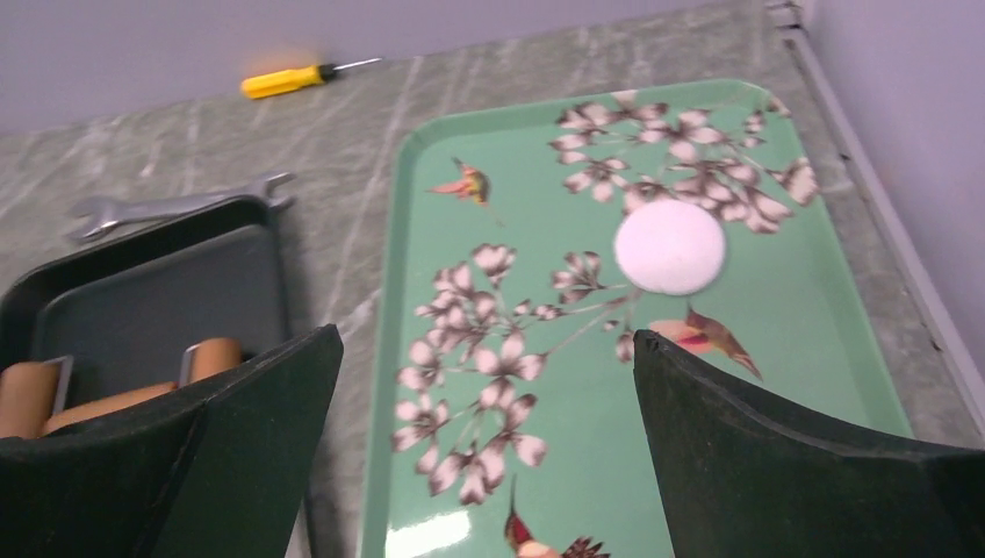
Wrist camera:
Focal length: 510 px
Which direction, right or left, would you tug the soft white dough to get it nearer the middle of the image? left
Which would survive longer if the image were gradually cropped from the left: the soft white dough or the brown wooden roller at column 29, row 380? the soft white dough
If you cut the picture in two and binned the half without the brown wooden roller, which half, left or right, did you bin? right
